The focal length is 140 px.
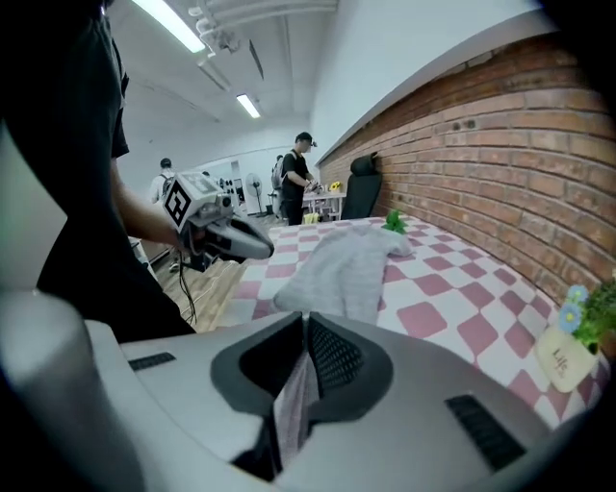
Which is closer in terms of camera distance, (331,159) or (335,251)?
(335,251)

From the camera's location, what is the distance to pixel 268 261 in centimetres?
43.8

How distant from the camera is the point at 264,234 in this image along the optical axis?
0.788ft

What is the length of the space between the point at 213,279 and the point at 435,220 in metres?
2.185

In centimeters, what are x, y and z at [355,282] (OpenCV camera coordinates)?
(10.7, 9.0, 31.5)

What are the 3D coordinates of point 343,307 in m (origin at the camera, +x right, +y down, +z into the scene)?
(0.064, 0.122, 0.252)

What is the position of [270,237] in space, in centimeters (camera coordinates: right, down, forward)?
(-16.5, -2.1, 63.0)

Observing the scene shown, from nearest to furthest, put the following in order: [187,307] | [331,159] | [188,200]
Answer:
[188,200] → [187,307] → [331,159]

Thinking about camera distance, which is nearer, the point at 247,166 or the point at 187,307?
the point at 187,307

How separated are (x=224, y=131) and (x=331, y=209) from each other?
451.9 cm

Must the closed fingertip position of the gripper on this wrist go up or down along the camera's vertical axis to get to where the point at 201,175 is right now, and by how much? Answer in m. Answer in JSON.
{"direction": "up", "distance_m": 0.174}

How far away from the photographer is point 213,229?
19.4cm

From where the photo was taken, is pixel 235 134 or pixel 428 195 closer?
pixel 428 195

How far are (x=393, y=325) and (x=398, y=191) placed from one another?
0.913 meters

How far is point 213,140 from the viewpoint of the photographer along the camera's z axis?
358.3cm

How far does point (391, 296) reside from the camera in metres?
0.260

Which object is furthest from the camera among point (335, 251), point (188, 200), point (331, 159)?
point (331, 159)

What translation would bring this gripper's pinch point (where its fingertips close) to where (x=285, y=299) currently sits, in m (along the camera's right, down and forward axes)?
(-0.040, 0.064, 0.178)

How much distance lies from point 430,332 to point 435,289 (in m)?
0.120

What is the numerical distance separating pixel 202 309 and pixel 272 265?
131.7cm

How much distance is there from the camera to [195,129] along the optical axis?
3228mm

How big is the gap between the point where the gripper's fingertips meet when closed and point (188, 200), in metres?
0.206

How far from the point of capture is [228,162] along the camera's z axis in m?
4.050

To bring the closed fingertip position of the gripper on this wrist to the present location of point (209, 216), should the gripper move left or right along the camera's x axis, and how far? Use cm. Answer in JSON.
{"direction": "left", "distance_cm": 14.8}

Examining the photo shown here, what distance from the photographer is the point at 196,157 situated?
3677 mm

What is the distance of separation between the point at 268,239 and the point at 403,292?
288mm

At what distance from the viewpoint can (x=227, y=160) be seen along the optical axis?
4008 mm
